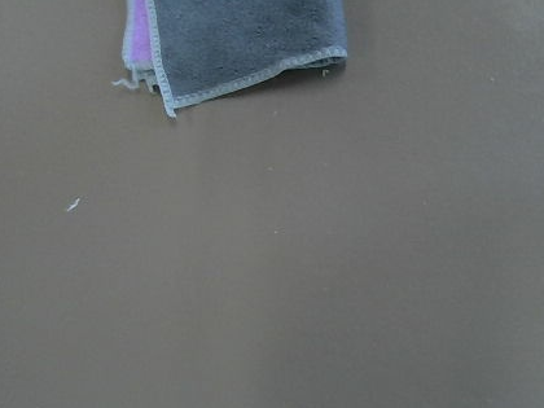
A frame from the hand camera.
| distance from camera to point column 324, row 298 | 0.31 m |
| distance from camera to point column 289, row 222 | 0.32 m |
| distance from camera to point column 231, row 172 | 0.34 m |
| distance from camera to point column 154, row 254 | 0.35 m |
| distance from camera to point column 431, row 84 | 0.31 m |
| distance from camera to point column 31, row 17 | 0.39 m |
